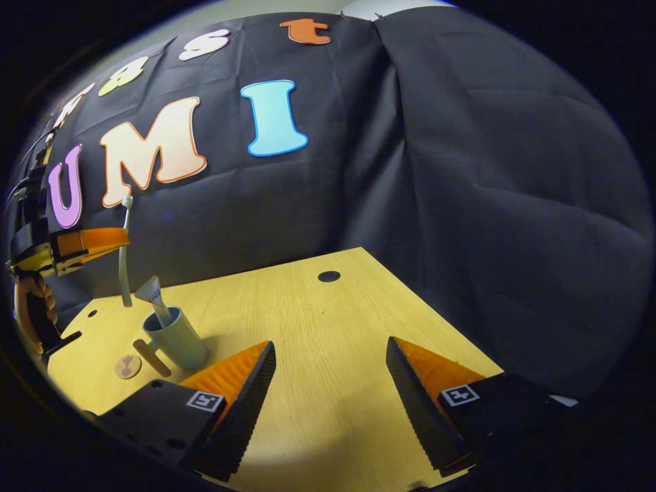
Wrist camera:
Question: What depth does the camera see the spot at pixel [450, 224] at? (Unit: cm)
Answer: Somewhere near 61.9 cm.

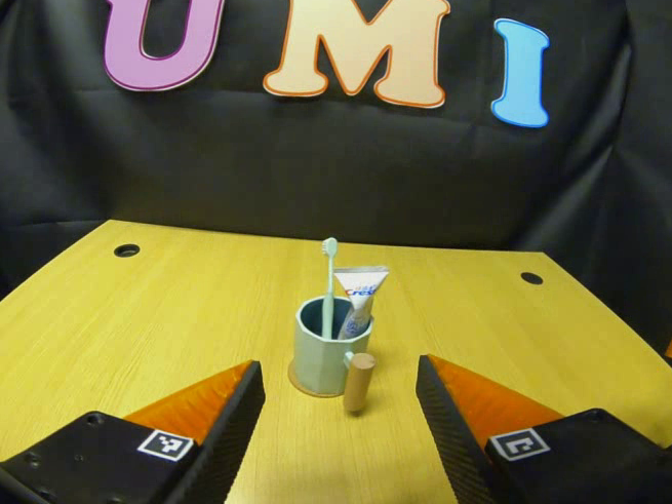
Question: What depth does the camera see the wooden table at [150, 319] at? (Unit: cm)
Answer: Somewhere near 39.6 cm.

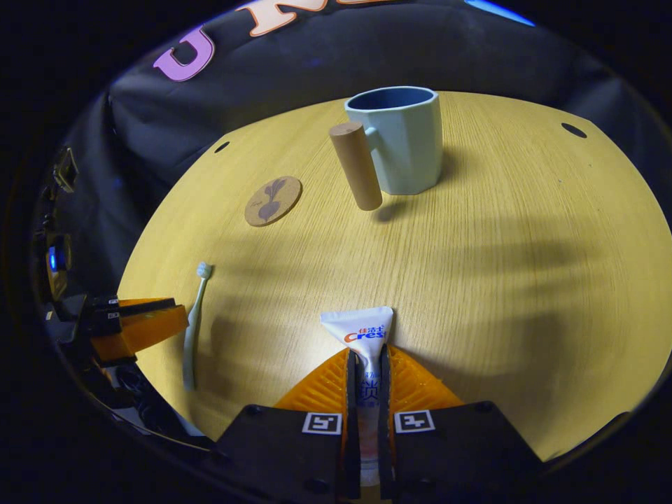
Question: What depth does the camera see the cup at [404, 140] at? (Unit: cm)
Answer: Somewhere near 14.6 cm.

